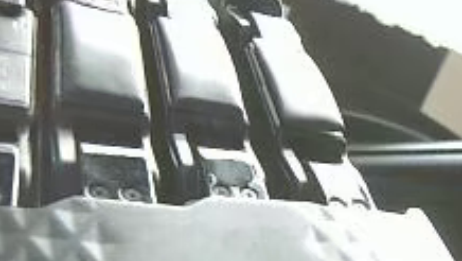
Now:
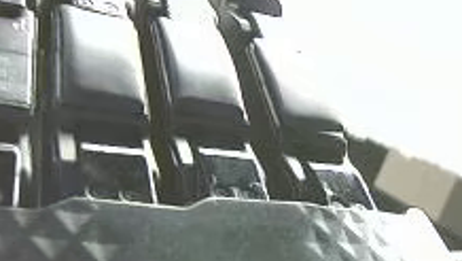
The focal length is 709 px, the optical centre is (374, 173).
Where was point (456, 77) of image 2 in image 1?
out of view
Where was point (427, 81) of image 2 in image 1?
out of view
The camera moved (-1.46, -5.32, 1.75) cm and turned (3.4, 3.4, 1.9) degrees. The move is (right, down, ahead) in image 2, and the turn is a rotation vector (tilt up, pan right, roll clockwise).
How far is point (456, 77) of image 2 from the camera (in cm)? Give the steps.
Match in image 1: out of view, so can't triangulate
Depth by eye ≈ 53.3 cm
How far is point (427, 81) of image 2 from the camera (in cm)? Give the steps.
Match in image 1: out of view, so can't triangulate
Depth by eye ≈ 52.7 cm
